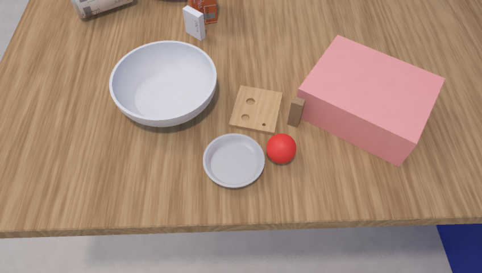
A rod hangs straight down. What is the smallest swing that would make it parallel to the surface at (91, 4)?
2°
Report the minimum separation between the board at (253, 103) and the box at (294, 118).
0.016 meters
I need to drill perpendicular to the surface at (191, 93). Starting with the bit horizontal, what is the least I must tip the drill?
90°
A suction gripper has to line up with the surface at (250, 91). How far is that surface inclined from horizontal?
0°
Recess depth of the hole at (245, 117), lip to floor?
0.005 meters
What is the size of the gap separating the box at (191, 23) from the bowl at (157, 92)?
0.061 meters
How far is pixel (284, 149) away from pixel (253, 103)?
0.122 meters
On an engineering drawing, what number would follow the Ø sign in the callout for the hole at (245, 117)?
0.013 meters
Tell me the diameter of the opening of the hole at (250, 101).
0.014 meters
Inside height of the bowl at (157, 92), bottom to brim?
0.042 meters
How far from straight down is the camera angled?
33°
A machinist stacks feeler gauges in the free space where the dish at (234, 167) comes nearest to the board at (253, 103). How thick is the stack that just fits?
0.020 meters
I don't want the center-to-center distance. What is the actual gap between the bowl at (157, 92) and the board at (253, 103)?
0.039 meters
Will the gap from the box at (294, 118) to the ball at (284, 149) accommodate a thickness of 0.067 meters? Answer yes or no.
no
